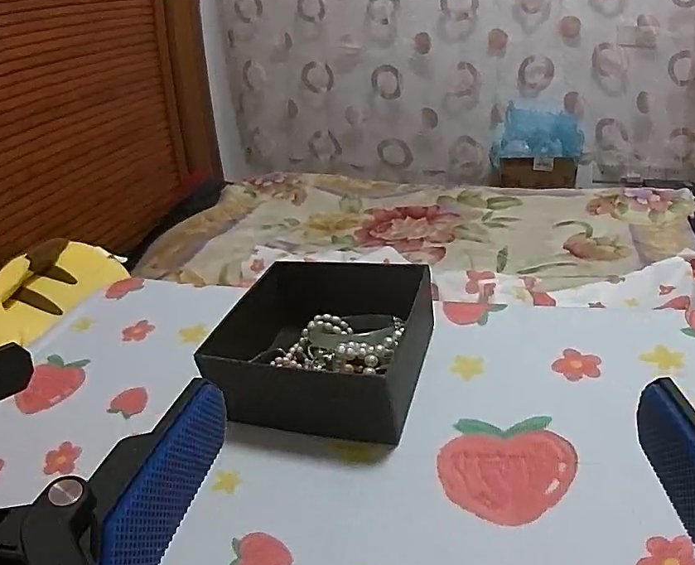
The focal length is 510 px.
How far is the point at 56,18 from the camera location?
0.906 m

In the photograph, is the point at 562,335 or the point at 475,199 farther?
the point at 475,199

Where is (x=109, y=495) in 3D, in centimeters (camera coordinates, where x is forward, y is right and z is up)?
(7.4, -4.1, -3.6)

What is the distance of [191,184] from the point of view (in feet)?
4.855

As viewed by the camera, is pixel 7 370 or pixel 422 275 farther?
pixel 422 275

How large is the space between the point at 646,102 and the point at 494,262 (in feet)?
4.188

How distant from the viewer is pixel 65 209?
3.398ft

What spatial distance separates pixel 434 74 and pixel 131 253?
4.730ft

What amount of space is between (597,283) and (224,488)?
772 mm

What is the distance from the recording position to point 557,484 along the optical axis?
24.8 cm

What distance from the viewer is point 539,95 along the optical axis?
1895 mm

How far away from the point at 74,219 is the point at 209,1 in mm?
1586

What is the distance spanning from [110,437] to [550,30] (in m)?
2.049

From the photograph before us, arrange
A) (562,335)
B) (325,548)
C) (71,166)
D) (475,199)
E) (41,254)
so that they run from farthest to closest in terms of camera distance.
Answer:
(475,199)
(71,166)
(41,254)
(562,335)
(325,548)

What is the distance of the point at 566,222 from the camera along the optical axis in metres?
1.181

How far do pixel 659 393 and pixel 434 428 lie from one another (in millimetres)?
228

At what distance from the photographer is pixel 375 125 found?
217.9cm

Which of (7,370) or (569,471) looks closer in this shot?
(7,370)

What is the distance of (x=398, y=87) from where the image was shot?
206.3cm

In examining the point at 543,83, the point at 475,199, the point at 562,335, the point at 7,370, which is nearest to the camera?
the point at 7,370

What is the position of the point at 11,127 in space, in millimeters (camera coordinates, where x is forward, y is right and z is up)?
(858, -715, 296)

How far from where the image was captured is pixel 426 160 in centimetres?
218.3

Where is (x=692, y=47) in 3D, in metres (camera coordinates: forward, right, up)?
(1.519, 1.338, 0.926)
